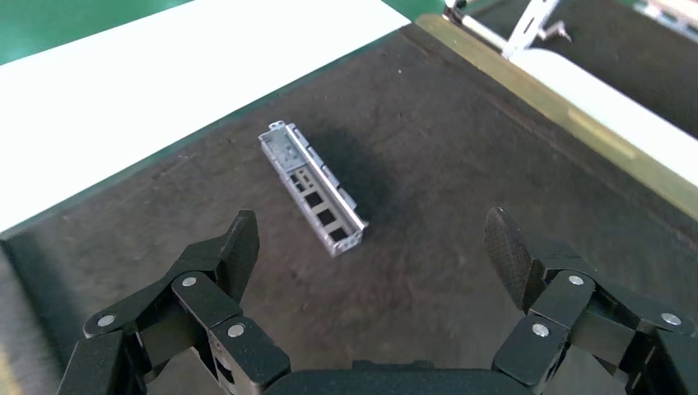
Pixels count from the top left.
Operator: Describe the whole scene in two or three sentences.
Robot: A narrow silver metal part with square openings lies on a dark, worn surface, between the two black fingers of a gripper. A bright white area and some green are at the upper left. More white and metal items are at the upper right, beyond a yellowish-brown strip.
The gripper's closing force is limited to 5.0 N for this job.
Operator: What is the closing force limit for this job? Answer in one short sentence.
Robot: The closing force limit is 5.0 N.
Operator: Estimate the distance from the camera to the spot at pixel (282, 225). (Unit: cm)
Robot: 32.0
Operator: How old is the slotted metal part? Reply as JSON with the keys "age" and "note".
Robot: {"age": null, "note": "The photo can't show how old the part is."}
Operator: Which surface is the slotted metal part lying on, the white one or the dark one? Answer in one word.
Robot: Dark
